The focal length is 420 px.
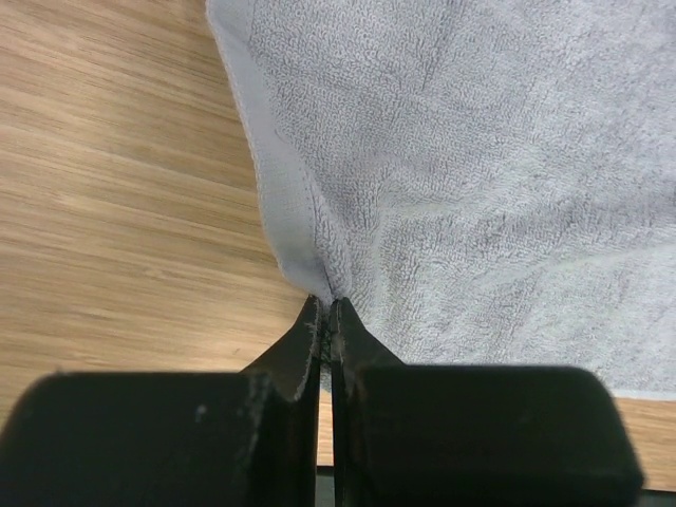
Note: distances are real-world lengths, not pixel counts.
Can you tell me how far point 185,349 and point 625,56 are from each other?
208mm

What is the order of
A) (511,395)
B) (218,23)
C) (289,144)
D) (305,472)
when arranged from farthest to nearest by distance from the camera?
1. (289,144)
2. (218,23)
3. (305,472)
4. (511,395)

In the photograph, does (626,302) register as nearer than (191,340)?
No

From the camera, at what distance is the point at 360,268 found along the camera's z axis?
17.5 centimetres

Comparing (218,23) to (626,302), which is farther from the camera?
(626,302)

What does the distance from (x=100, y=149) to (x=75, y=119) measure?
1.1cm

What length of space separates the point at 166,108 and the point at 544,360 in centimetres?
21.2

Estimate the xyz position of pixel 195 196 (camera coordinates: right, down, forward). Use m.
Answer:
(-0.052, -0.021, 0.150)

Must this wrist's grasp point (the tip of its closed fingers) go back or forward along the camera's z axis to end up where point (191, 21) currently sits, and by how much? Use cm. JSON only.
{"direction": "back", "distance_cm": 2.3}

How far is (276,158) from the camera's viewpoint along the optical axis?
0.149 m

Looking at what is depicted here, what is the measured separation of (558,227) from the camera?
17.9 centimetres

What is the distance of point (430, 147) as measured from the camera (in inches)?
6.19

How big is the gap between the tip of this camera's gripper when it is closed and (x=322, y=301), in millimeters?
20

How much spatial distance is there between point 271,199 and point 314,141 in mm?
26

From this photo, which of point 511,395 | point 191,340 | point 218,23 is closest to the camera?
point 511,395

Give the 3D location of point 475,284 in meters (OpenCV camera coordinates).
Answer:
(0.062, 0.013, 0.188)

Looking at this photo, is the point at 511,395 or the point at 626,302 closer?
the point at 511,395

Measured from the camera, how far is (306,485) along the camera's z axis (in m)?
0.073

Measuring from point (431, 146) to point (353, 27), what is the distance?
5.0cm

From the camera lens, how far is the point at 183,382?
0.034 metres

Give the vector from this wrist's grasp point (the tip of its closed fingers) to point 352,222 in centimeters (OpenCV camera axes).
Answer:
(0.9, -3.2, 1.6)

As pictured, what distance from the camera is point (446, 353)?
0.204 meters

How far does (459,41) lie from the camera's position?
0.142 meters

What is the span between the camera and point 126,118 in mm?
135

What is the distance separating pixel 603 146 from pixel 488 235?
0.191 feet

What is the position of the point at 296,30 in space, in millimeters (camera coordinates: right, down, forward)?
(-14, -73, 132)

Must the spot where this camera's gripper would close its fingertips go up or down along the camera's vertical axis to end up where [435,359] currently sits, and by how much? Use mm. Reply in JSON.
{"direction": "down", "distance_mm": 33}
